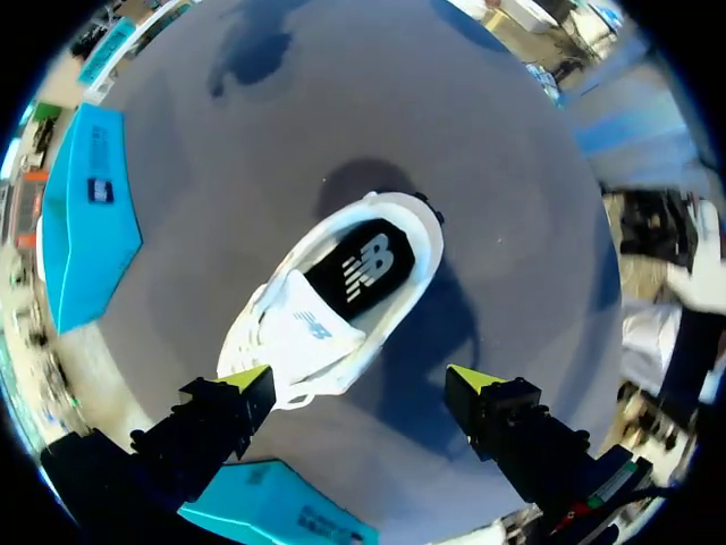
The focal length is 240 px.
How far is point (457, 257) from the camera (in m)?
0.236
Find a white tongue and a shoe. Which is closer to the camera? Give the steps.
White tongue: pixel (298, 324), depth ≈ 15.8 cm
Shoe: pixel (335, 301), depth ≈ 20.2 cm
Depths: 15.8 < 20.2
Closer: white tongue
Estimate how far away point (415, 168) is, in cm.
22.6
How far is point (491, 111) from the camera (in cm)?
20.8
